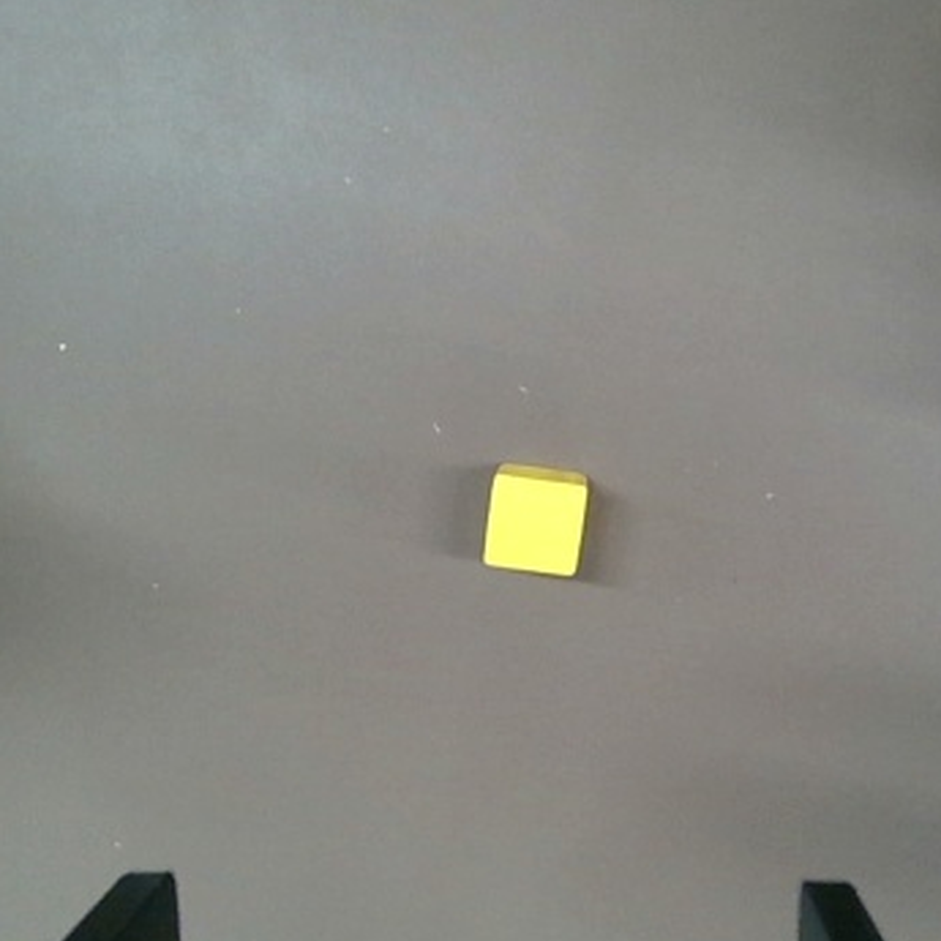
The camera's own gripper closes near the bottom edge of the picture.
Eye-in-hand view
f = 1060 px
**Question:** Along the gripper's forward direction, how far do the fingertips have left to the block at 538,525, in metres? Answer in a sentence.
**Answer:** In the gripper's forward direction, the gap from the tips to the block at 538,525 measures 0.399 m.

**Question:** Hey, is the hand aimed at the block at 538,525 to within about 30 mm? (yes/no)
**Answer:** Yes.

